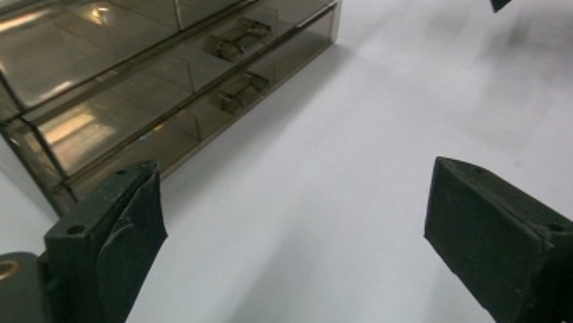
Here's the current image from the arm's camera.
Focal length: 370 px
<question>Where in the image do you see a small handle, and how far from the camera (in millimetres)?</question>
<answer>column 240, row 37, 191mm</answer>
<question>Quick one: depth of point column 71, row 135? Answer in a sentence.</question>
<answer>The camera sees point column 71, row 135 at a depth of 135mm.</answer>
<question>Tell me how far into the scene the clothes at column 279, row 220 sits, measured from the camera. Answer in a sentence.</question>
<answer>I can't see the clothes here.</answer>
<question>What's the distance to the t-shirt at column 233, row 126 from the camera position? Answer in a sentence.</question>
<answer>I can't see the t-shirt here.</answer>
